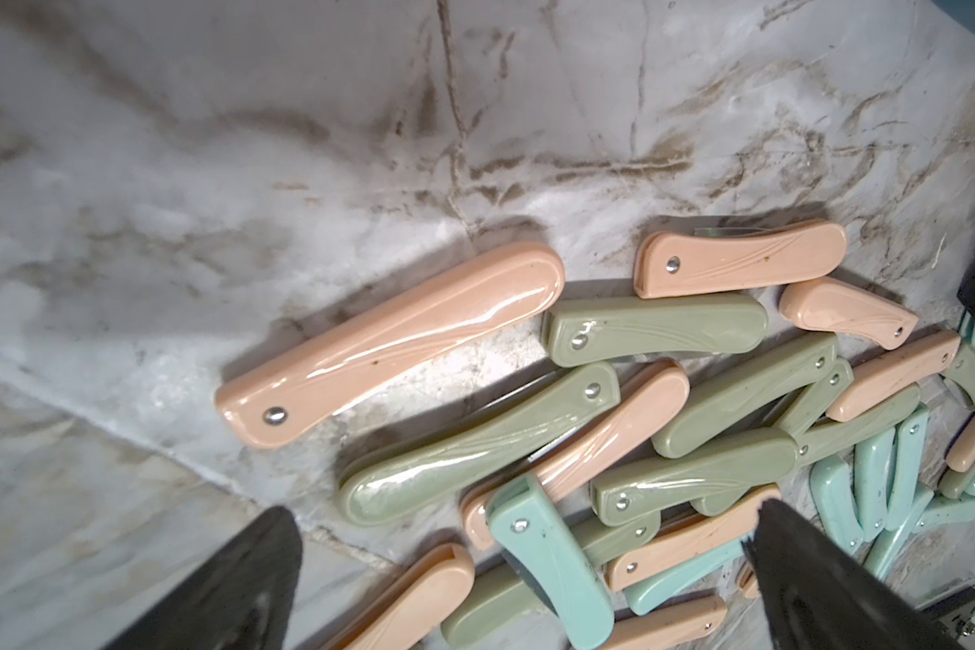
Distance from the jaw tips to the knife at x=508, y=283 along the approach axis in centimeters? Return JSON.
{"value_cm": 5.6}
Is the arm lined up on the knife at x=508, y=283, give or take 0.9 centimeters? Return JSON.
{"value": false}
